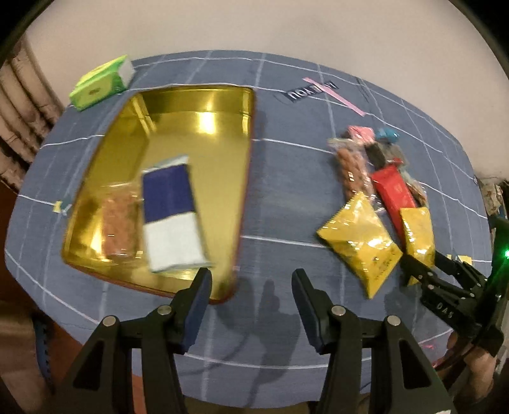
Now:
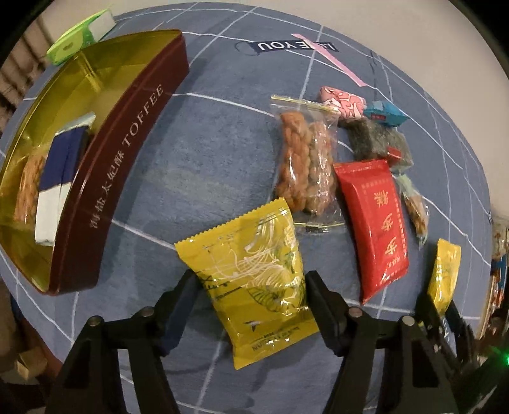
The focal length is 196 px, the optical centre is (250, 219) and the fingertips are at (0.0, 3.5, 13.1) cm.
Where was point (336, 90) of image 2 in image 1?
[356, 127]
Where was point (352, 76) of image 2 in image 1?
[355, 109]
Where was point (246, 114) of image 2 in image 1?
[311, 152]
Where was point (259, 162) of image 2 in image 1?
[330, 182]
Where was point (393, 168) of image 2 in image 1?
[398, 169]
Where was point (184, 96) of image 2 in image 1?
[264, 141]
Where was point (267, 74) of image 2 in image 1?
[308, 121]
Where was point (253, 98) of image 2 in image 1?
[310, 140]
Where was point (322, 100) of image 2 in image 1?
[351, 136]
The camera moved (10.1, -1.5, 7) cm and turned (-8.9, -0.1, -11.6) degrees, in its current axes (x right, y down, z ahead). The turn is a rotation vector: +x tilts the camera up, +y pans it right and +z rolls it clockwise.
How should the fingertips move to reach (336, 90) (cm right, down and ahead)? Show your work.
Match in image 1: (356, 127)
Lens distortion: too large to triangulate
Depth: about 13.6 cm
Right of the camera: about 7.7 cm
Down from the camera: about -11.7 cm
Offset = (right, down, depth) - fingertips = (7.7, -11.7, 13.6) - (0.0, 3.5, 13.1) = (7.7, -15.2, 0.5) cm
Between the fingers? no
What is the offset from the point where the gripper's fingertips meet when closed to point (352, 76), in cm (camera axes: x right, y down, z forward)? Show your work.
Match in image 1: (355, 109)
Lens distortion: too large to triangulate
Depth: about 17.6 cm
Right of the camera: about 13.1 cm
Down from the camera: about -18.5 cm
Offset = (right, down, depth) - fingertips = (13.1, -18.5, 17.6) - (0.0, 3.5, 13.1) = (13.1, -22.0, 4.5) cm
Between the fingers? no
